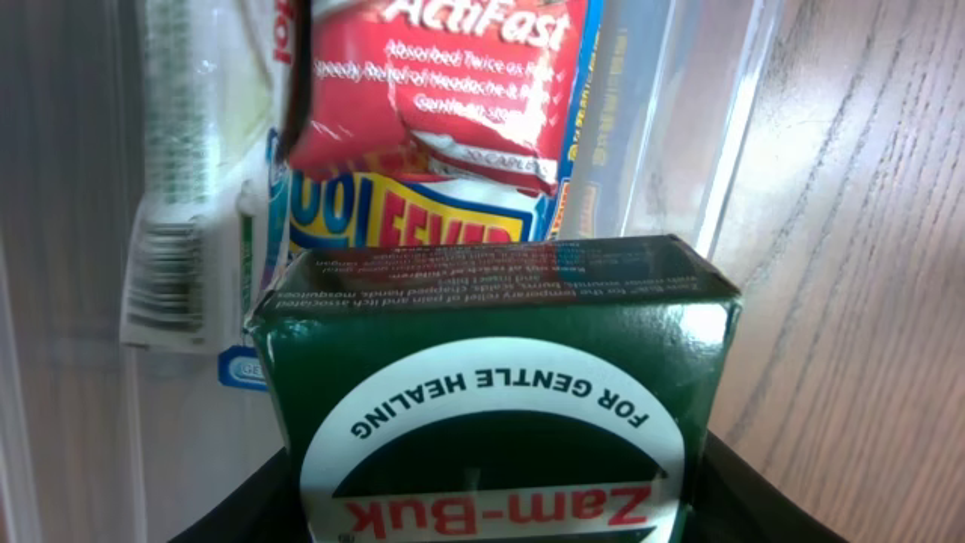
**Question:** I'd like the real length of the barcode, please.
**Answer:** 24 mm

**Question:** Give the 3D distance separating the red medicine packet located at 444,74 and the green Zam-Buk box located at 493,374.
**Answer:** 73 mm

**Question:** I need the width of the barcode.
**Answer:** 14 mm

